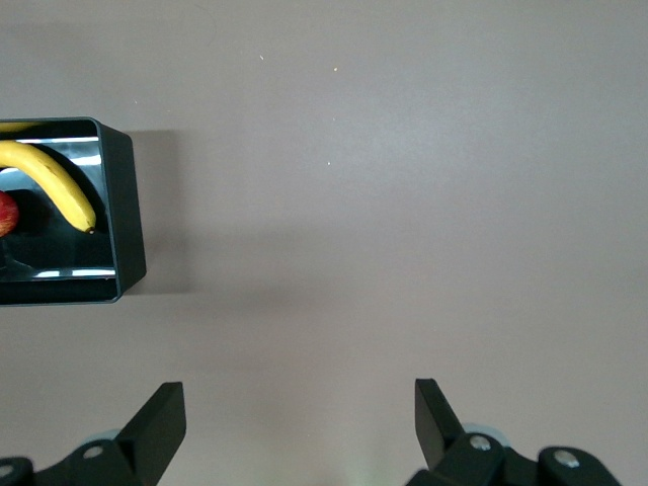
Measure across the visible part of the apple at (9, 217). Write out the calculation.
Actual span ≈ 5.3 cm
Opposite edges: (9, 195), (9, 232)
Span in pixels = 232 - 195 = 37 px
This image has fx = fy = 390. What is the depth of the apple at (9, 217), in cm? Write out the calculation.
Distance from the camera = focal length · actual span / span in pixels = 390 · 5.3 / 37 = 55.9 cm
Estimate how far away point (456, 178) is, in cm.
58.5
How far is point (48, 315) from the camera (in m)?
0.630
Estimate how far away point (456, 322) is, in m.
0.623
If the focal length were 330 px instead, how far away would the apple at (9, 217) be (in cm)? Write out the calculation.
Distance from the camera = focal length · actual span / span in pixels = 330 · 5.3 / 37 = 47.3 cm
